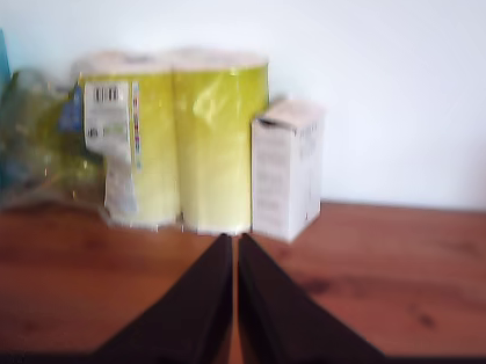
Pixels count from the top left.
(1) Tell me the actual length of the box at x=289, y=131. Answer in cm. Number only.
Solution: 17.7
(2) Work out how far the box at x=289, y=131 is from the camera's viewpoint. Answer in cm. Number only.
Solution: 60.5
